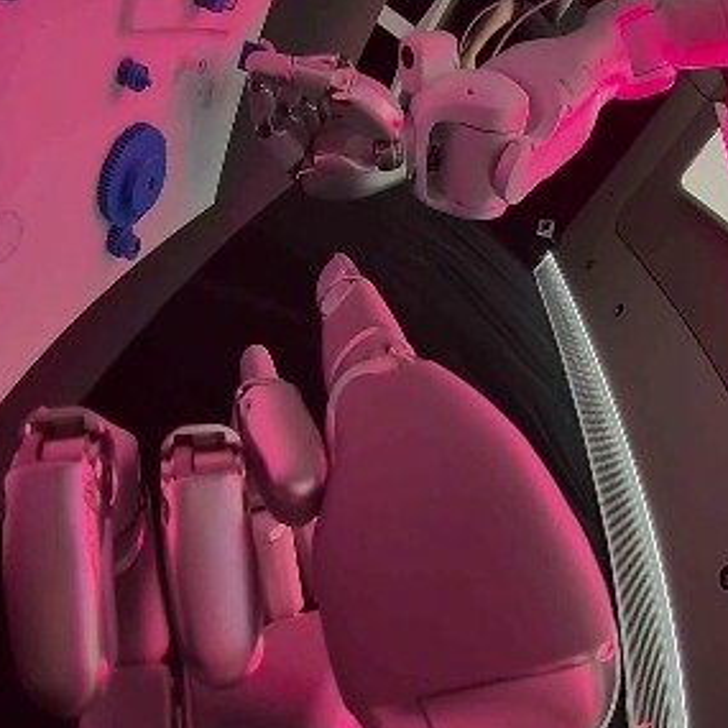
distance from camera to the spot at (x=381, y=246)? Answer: About 143.2 centimeters.
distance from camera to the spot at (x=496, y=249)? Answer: About 257.5 centimeters.
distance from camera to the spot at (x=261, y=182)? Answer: About 49.8 centimeters.
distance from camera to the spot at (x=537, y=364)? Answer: About 177.7 centimeters.
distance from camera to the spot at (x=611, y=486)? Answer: About 134.2 centimeters.
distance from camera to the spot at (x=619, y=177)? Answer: About 228.9 centimeters.
